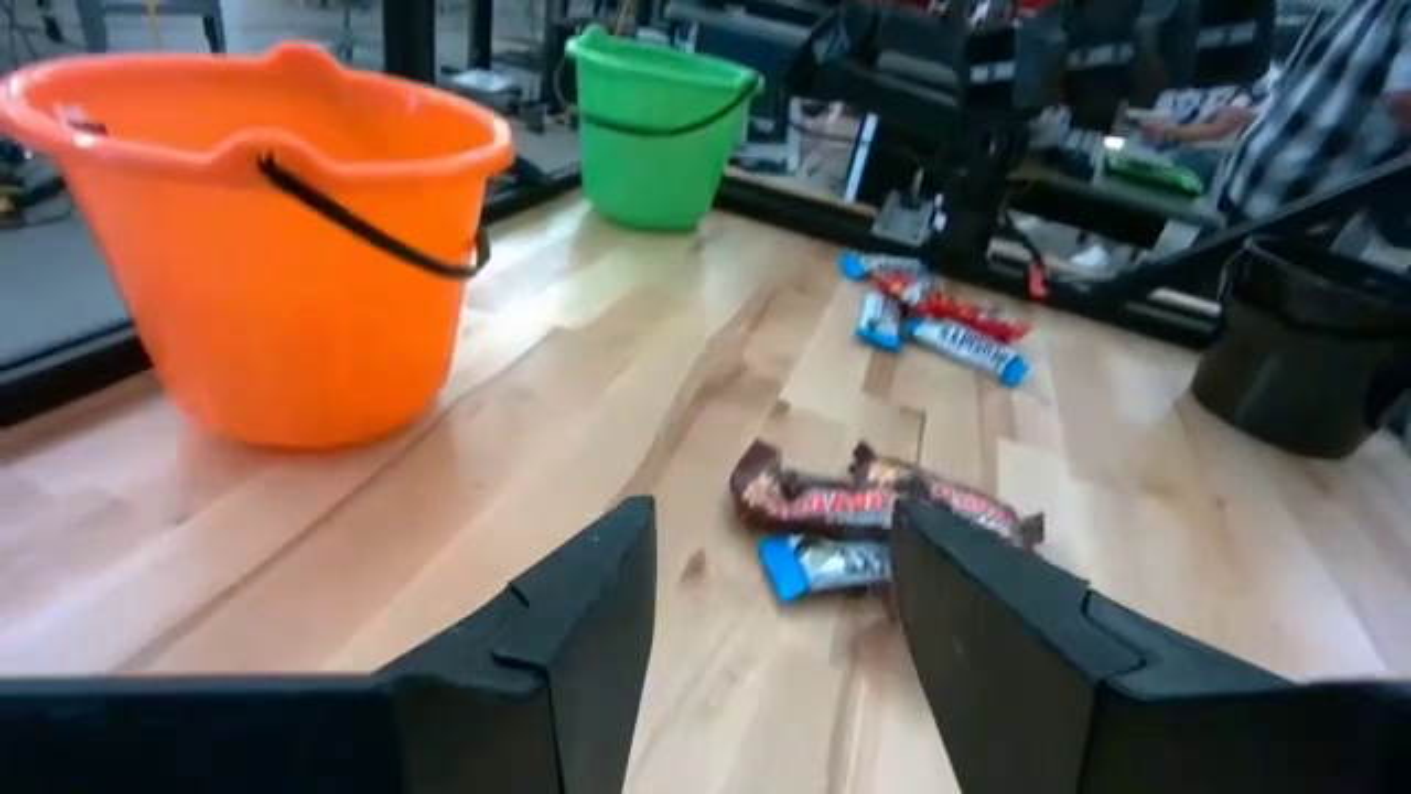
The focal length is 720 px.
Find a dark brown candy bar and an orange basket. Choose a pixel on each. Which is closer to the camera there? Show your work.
Dark brown candy bar: pixel (894, 475), depth ≈ 34.9 cm
Orange basket: pixel (276, 175), depth ≈ 21.0 cm
Compare the depths: 21.0 < 34.9
Closer: orange basket
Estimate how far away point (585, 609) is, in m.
0.069
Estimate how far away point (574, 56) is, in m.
0.558
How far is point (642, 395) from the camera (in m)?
0.391
